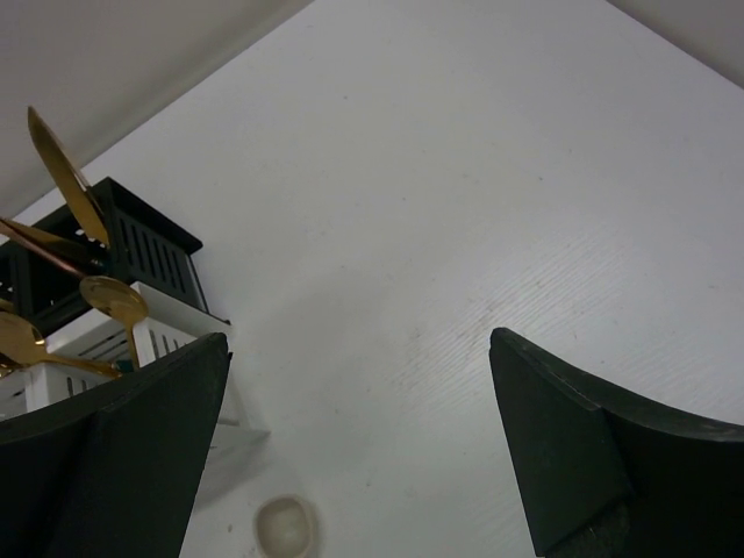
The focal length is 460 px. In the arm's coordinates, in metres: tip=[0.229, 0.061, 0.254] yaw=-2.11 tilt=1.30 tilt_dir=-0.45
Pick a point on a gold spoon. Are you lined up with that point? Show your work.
Gold spoon: pixel (112, 297)
Spot straight below the gripper: (461, 423)
Gap right in the picture ≈ -0.183 m
Gap up in the picture ≈ 0.063 m
Picture right, in the arm's axes = (cos(yaw), sin(yaw)) = (cos(-2.11), sin(-2.11)) = (-0.513, -0.858)
Picture up, in the arm's axes = (-sin(yaw), cos(yaw)) = (0.858, -0.513)
Move = gap right × picture right + gap up × picture up = -0.183 × (-0.513, -0.858) + 0.063 × (0.858, -0.513) = (0.148, 0.125) m
Target = tip + move = (0.229, 0.061) + (0.148, 0.125) = (0.377, 0.186) m
Distance to move = √(0.148² + 0.125²) = 0.194 m
Lined up (within 0.02 m)? 0.194 ≥ 0.02, so no
